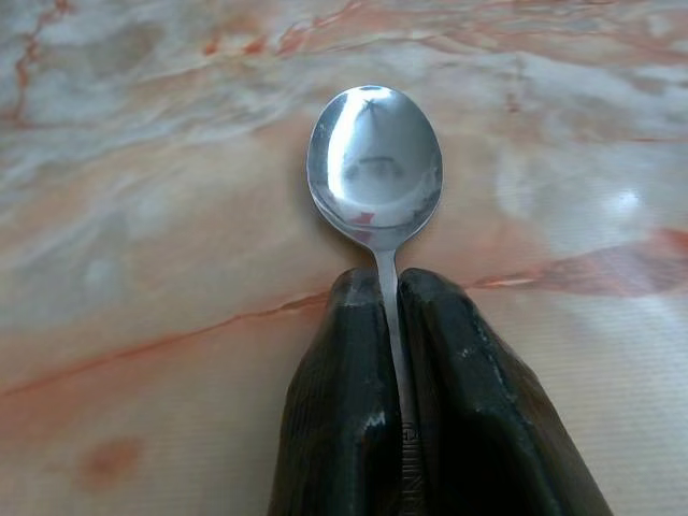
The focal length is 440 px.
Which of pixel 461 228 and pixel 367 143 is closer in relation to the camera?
pixel 461 228

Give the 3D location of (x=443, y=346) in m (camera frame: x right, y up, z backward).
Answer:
(0.017, -0.015, -0.069)

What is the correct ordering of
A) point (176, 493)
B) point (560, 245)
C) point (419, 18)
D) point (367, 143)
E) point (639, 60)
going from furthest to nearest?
1. point (419, 18)
2. point (639, 60)
3. point (367, 143)
4. point (560, 245)
5. point (176, 493)

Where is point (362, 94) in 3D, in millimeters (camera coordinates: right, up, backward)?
(8, 53, -147)

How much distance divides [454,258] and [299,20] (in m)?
0.166

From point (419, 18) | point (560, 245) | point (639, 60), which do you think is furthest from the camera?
point (419, 18)

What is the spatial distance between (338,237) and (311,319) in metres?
0.027

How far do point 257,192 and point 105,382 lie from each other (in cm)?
6.5

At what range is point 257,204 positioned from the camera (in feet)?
0.428

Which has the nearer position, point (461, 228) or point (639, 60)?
point (461, 228)

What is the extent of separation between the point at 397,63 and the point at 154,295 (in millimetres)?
131

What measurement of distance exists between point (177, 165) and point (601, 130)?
0.459 feet

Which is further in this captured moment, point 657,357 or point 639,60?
point 639,60

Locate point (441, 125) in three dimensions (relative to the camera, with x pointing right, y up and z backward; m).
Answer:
(0.034, 0.041, -0.144)

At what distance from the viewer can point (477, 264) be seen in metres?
0.109

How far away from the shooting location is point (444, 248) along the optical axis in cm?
11.2

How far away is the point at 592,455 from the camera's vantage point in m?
0.078

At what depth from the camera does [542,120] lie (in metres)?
0.143

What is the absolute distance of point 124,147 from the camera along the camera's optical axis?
16.0 centimetres

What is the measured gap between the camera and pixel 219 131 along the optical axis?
0.524 feet

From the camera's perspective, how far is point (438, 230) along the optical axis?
11.6cm

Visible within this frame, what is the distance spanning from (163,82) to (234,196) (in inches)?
3.60

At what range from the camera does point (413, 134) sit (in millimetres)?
138
